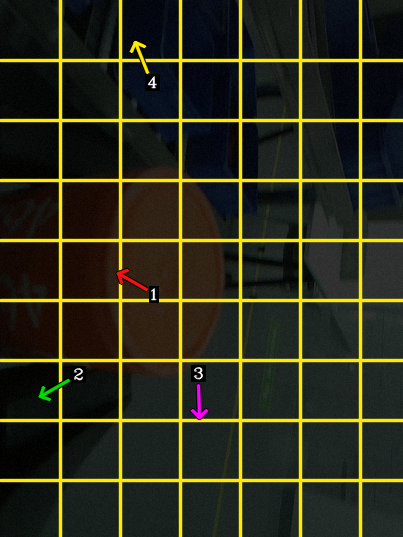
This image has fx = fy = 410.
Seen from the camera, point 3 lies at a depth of 3072 mm.
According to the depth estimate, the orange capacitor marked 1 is 76 mm from the camera.
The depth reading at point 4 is 1158 mm.
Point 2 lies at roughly 97 mm from the camera.
